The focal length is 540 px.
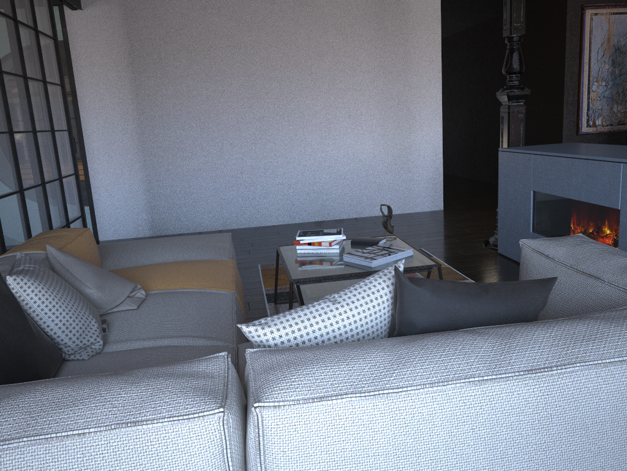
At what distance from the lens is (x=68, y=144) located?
4678mm

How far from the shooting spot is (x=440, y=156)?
20.8 ft

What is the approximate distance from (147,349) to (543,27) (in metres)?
6.60

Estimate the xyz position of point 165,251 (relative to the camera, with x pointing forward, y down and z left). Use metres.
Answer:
(3.44, 0.08, 0.94)

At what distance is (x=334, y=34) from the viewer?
231 inches

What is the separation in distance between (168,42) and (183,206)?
1725 mm

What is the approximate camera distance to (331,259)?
2.93m

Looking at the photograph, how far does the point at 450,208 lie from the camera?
6541mm

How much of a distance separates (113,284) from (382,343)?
144 cm

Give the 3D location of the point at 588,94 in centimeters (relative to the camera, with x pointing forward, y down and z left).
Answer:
(639, -170, -324)

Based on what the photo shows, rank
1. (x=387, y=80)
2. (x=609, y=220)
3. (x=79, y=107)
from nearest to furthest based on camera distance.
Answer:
(x=609, y=220) → (x=79, y=107) → (x=387, y=80)

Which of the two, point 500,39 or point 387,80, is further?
point 500,39

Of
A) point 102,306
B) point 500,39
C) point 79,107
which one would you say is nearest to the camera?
point 102,306

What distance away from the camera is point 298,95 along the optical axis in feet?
19.5

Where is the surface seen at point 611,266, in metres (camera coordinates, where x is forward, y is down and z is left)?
(1.67, 0.08, -0.92)

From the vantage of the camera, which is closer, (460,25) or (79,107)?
(79,107)

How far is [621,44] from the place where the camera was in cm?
633

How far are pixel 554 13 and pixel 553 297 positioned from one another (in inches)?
231

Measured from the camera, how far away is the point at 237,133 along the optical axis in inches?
234

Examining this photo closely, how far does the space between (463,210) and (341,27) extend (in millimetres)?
2474

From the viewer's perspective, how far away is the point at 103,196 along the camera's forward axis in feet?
19.2

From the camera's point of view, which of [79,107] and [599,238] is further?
[79,107]

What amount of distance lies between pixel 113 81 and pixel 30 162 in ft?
7.17
